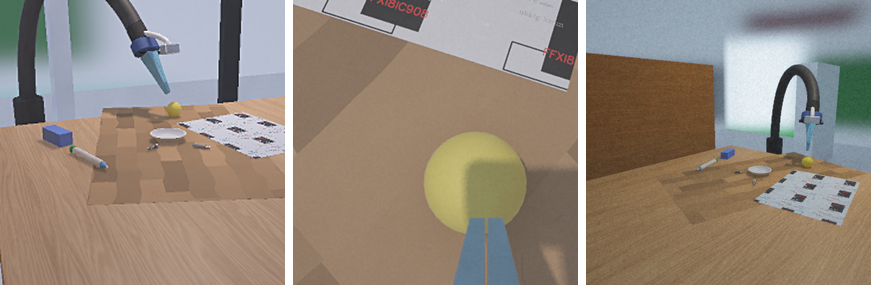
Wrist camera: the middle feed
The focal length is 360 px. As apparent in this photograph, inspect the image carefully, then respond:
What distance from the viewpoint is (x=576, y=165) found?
0.157 m

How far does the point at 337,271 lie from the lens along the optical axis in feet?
0.506

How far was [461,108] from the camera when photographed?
0.167 m

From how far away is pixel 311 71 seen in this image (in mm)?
176

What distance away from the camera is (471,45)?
0.570ft

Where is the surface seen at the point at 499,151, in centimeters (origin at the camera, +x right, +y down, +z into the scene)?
(2.3, 0.3, 12.5)

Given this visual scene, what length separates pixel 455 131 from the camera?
6.48 inches

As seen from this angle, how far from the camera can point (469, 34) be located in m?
0.175

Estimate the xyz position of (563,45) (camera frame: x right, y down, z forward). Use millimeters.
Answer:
(63, -48, 171)

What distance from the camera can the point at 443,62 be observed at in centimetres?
17.3

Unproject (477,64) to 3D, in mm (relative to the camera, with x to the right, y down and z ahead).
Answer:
(21, -38, 172)

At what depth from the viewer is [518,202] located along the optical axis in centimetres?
12.7
